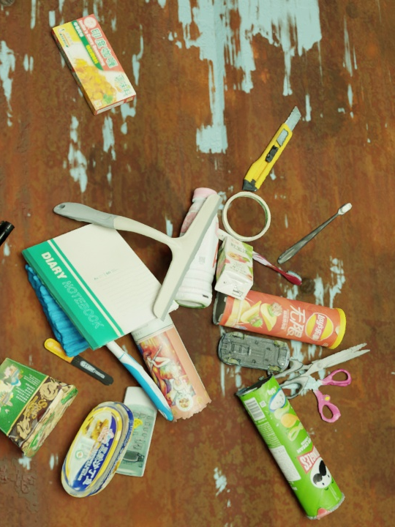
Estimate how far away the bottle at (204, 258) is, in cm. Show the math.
Edges: (202, 187), (194, 308)
Physical size across the view ≈ 20.1 cm
Size in pixels = √((202 − 194)² + (308 − 187)²) = 121 px
Focal length ≈ 670 px
Depth = focal length × physical size / size in pixels = 670 × 20.1 / 121 = 111.3 cm
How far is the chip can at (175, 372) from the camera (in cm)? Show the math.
Edges: (150, 323), (193, 414)
Physical size across the view ≈ 16.1 cm
Size in pixels = √((193 − 150)² + (414 − 323)²) = 101 px
Depth = focal length × physical size / size in pixels = 670 × 16.1 / 101 = 106.8 cm
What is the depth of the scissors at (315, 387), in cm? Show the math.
Edges: (282, 384), (349, 384)
Physical size across the view ≈ 11.6 cm
Size in pixels = 349 − 282 = 67 px
Depth = focal length × physical size / size in pixels = 670 × 11.6 / 67 = 116.0 cm
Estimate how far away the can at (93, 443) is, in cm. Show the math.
Edges: (121, 402), (73, 496)
Physical size across the view ≈ 15.9 cm
Size in pixels = √((121 − 73)² + (496 − 402)²) = 106 px
Depth = focal length × physical size / size in pixels = 670 × 15.9 / 106 = 100.5 cm
